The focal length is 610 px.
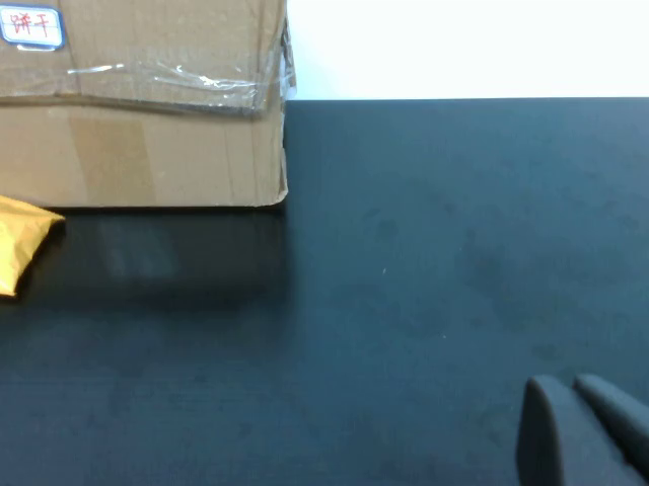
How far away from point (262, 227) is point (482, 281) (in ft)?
0.550

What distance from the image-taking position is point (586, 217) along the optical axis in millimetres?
491

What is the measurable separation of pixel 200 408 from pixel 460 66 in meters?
0.435

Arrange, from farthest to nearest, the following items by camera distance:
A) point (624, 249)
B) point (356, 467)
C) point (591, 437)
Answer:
point (624, 249), point (356, 467), point (591, 437)

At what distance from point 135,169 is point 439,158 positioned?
259 mm

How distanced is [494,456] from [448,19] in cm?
41.7

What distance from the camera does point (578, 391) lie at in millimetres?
107

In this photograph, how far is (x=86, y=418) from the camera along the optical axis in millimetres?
346

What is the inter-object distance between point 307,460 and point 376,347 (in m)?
0.088

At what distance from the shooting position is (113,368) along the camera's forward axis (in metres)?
0.372

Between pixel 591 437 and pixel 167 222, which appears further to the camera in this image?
pixel 167 222

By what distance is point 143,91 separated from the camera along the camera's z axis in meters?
0.405

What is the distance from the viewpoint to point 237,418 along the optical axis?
0.347 m

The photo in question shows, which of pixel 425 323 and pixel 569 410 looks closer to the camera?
pixel 569 410

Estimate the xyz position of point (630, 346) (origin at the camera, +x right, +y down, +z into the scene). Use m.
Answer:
(0.195, 0.057, 0.393)

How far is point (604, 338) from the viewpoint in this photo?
15.63 inches

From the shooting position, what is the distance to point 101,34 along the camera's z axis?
1.234 feet

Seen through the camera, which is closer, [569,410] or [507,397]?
[569,410]

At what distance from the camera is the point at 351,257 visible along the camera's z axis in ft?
1.468

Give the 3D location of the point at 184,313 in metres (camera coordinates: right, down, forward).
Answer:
(-0.091, 0.038, 0.405)

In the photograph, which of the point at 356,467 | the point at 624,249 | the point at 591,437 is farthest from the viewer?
the point at 624,249

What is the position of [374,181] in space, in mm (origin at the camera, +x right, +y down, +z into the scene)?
(44, -63, 517)

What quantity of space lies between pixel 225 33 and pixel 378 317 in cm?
20.3
